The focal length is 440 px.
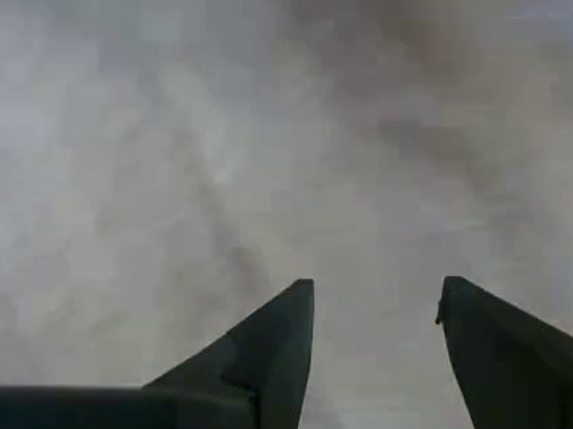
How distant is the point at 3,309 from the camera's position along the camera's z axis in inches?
6.38

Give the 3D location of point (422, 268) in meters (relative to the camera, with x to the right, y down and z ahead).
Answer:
(0.052, 0.021, 0.163)

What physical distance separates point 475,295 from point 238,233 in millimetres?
95

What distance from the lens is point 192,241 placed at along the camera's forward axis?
164 mm

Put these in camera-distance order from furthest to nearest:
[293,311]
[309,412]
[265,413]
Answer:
[309,412], [293,311], [265,413]

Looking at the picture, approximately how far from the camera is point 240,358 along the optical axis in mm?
65

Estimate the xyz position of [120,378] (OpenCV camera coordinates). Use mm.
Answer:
(-58, 58, 159)

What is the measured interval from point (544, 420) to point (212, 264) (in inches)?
4.82

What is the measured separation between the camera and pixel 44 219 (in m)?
0.165

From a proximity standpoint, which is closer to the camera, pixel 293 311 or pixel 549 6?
pixel 293 311

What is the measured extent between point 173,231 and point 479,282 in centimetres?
11.8

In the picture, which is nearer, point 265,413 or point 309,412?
point 265,413

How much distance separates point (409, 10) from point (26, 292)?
17.9 cm

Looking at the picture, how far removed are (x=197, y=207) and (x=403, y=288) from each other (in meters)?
0.083

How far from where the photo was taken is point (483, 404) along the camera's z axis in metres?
0.079

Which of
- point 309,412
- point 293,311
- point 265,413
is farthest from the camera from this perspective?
point 309,412

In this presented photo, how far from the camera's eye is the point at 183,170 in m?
0.166

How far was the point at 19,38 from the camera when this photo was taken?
0.171 metres

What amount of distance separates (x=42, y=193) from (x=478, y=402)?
157mm

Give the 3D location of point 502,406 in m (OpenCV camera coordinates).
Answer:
(0.038, 0.034, 0.072)

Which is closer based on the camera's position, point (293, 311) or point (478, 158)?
point (293, 311)

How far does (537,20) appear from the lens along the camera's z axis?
0.173 meters

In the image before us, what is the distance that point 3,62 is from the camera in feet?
0.558
